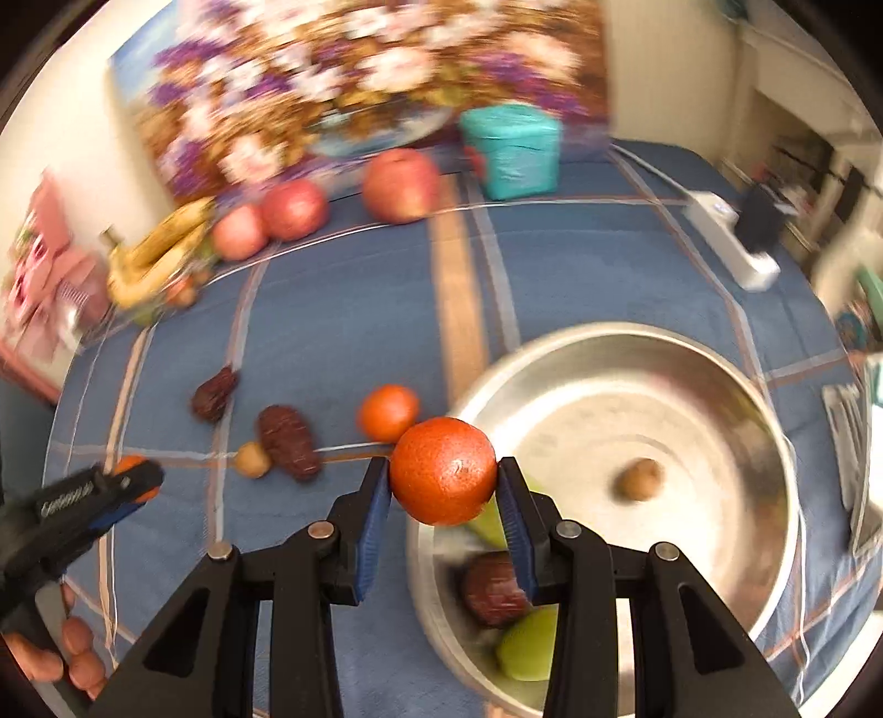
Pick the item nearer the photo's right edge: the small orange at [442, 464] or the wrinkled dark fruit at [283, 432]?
the small orange

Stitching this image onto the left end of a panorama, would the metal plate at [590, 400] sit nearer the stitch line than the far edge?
yes

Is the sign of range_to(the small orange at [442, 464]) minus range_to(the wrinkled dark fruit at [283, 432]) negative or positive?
negative

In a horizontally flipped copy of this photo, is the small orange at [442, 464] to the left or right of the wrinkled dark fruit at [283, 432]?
left

